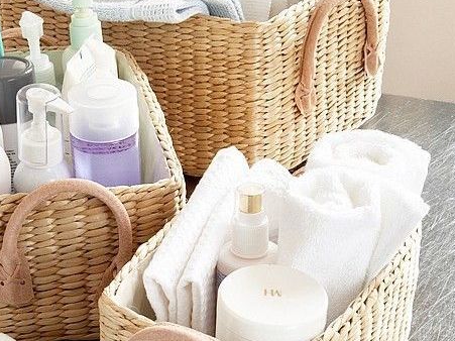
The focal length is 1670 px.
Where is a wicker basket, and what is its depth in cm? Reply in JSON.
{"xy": [254, 68], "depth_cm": 146.3}
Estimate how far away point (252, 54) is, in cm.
145.7
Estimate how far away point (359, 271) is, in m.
1.232
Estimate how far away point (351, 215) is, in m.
1.208
